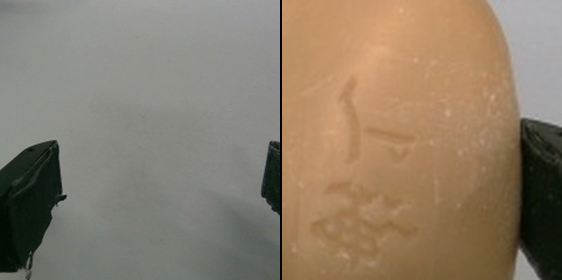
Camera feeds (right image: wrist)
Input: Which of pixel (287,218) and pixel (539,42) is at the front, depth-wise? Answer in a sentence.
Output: The closer one is pixel (287,218).
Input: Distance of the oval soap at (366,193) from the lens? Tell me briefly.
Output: 83 mm.
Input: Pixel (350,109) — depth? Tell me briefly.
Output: Estimated at 86 mm.
